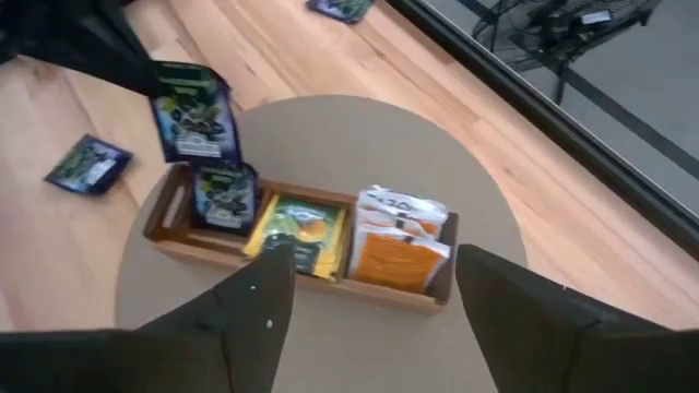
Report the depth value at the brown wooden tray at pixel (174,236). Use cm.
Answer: The camera is 30.3cm from the brown wooden tray at pixel (174,236).
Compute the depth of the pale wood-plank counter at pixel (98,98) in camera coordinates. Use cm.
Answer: It's 41.6cm away.
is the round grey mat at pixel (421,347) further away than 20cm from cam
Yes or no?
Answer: yes
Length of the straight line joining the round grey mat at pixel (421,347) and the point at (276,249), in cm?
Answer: Best guess: 23.9cm.
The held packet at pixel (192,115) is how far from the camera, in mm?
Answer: Close to 242mm.
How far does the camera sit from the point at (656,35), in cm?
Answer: Around 155.0cm.
